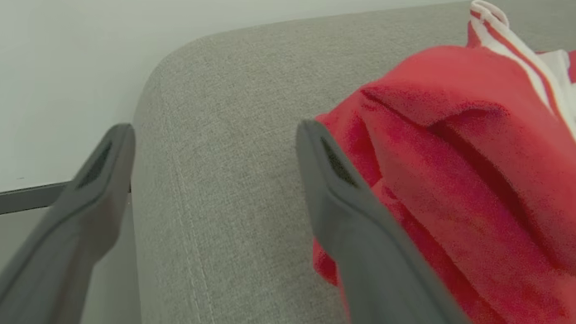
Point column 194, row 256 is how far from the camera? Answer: That's 220 mm.
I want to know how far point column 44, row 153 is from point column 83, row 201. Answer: 548 mm
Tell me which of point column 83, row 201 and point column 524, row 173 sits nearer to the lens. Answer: Point column 83, row 201, I think.
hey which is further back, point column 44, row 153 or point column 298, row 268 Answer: Point column 44, row 153 is further away.
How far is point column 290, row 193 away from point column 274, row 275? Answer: roughly 46 mm
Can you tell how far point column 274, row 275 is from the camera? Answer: 200 mm from the camera.
